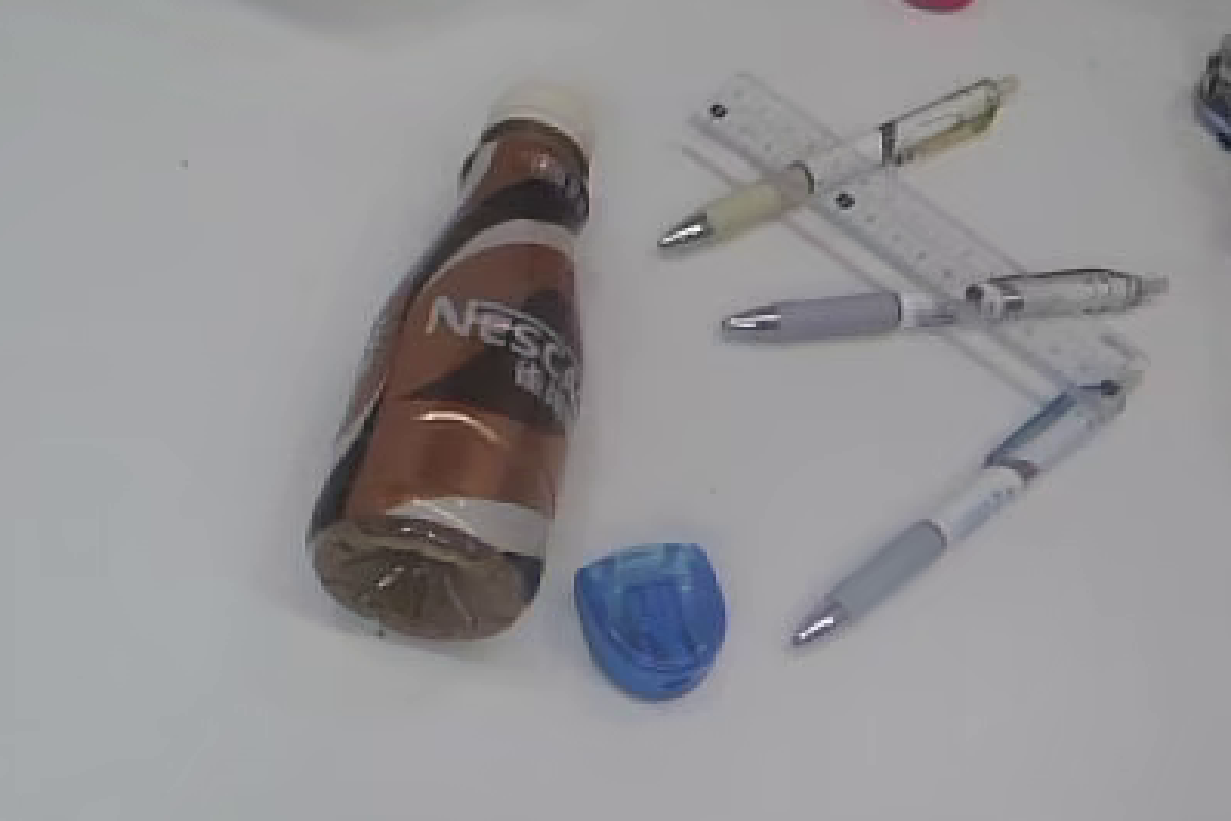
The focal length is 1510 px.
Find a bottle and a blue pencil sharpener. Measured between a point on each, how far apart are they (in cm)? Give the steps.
Bottle: pixel (430, 526), depth ≈ 35.1 cm
Blue pencil sharpener: pixel (649, 603), depth ≈ 39.5 cm
Gap across the image ≈ 5.4 cm
Depth gap = 39.5 - 35.1 = 4.4 cm
Distance = √(gap across the image² + depth gap²) = √(5.4² + 4.4²) = 7.0 cm
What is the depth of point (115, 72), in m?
0.46
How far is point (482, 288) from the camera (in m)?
0.39
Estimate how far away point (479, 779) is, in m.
0.39
